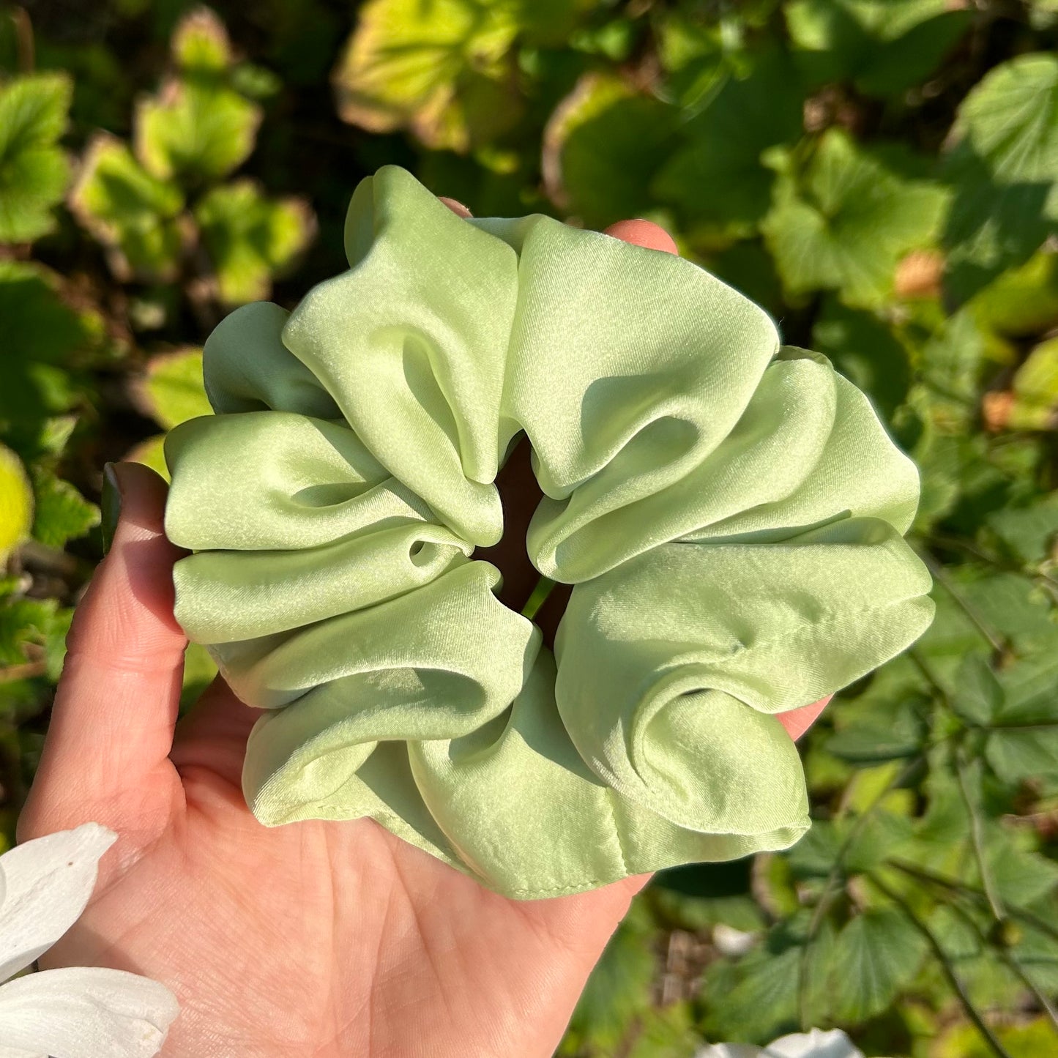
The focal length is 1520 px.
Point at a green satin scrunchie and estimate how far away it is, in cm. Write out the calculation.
Pixel: (627, 516)
Endpoints: (192, 421), (875, 665)
Size in the image = sqrt((875 - 192)**2 + (665 - 421)**2) = 725 px
Actual size ~ 12.9 cm
Depth = focal length * actual size / size in the image = 1520 * 12.9 / 725 = 27.0 cm
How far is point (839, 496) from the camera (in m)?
0.28
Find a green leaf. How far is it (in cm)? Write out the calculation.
Pixel: (848, 220)
Endpoints: (766, 239), (946, 199)
Size in the image = sqrt((946 - 766)**2 + (239 - 199)**2) = 184 px
Actual size ~ 4.4 cm
Depth = focal length * actual size / size in the image = 1520 * 4.4 / 184 = 36.3 cm
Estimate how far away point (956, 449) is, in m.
0.37
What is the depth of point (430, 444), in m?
0.27
